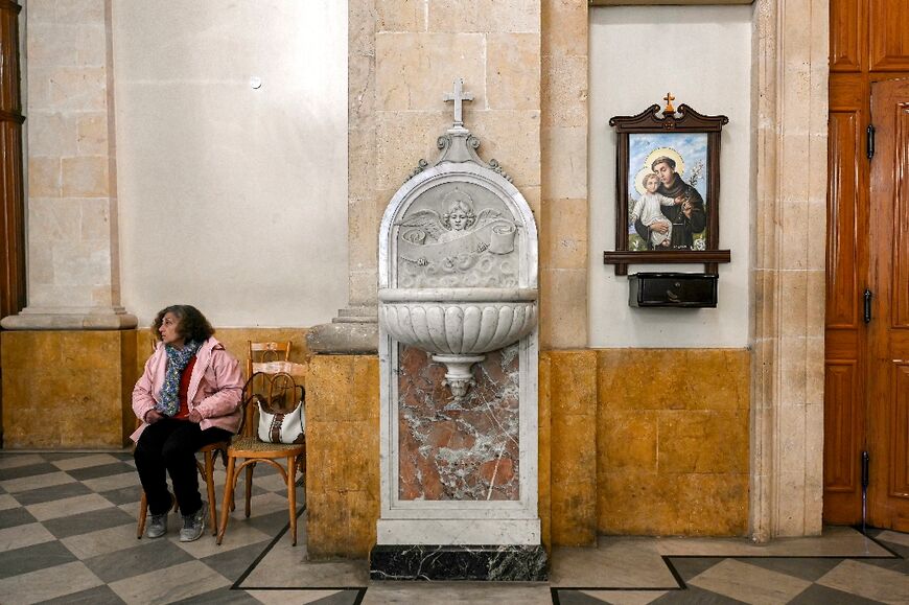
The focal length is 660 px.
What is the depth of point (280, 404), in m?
3.158
